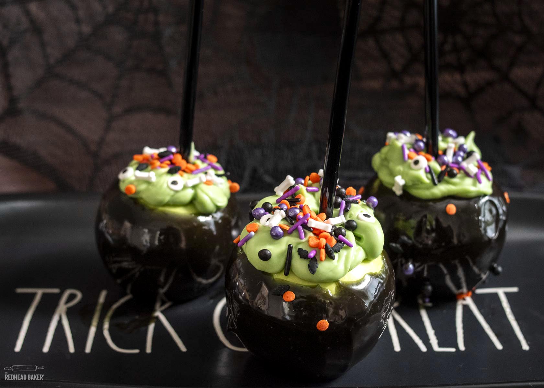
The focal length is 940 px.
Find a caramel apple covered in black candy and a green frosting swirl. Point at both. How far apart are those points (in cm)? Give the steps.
Caramel apple covered in black candy: pixel (311, 280), depth ≈ 43.1 cm
Green frosting swirl: pixel (328, 267), depth ≈ 42.7 cm
Gap across the image ≈ 1.0 cm
Depth gap = 43.1 - 42.7 = 0.4 cm
Straight-line distance = sqrt(gap across the image^2 + depth gap^2) = sqrt(1.0^2 + 0.4^2) = 1.1 cm
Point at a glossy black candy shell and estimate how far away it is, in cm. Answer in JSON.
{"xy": [302, 318], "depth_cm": 43.2}
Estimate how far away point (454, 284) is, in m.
0.527
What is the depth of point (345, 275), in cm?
43.9
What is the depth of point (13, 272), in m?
0.572
